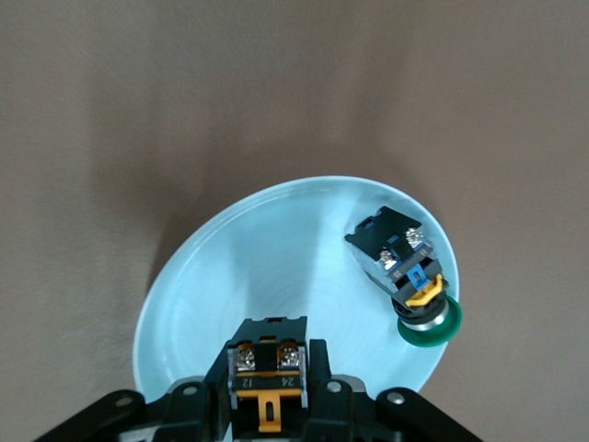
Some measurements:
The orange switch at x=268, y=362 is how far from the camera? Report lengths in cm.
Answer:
12.6
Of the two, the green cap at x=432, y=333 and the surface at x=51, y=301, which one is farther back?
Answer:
green cap at x=432, y=333
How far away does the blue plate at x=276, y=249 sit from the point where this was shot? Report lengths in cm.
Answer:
18.9
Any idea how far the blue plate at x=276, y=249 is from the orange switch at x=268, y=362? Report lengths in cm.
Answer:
7.2
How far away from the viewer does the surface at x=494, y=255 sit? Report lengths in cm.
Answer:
24.2
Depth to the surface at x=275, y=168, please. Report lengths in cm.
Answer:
17.7
